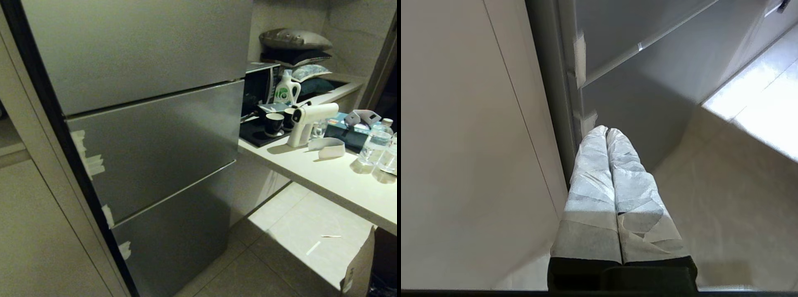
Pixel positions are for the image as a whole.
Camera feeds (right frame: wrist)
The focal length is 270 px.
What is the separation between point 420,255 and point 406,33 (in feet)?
1.837

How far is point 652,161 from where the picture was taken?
4.065ft

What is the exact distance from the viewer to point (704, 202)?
3.996 ft

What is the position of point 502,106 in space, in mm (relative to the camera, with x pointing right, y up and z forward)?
(-208, 91, 567)

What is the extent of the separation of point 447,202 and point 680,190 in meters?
0.957

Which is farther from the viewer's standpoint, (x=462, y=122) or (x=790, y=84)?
(x=790, y=84)

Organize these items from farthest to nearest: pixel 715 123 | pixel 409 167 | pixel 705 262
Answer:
pixel 715 123, pixel 705 262, pixel 409 167

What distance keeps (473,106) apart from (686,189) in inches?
39.50

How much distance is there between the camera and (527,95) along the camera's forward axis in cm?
60.0

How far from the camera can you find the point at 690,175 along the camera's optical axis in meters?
1.285

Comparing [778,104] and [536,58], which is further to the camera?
[778,104]

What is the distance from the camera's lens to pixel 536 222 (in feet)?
3.279

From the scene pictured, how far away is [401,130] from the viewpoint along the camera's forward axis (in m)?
0.440

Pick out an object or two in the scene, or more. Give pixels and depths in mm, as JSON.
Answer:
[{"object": "floor tiles", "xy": [785, 111], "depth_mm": 1533}]

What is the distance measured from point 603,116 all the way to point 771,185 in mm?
1001

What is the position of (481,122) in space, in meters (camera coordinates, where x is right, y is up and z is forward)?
(-0.249, 0.055, 0.550)

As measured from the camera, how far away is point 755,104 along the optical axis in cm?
154.9

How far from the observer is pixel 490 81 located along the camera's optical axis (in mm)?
511
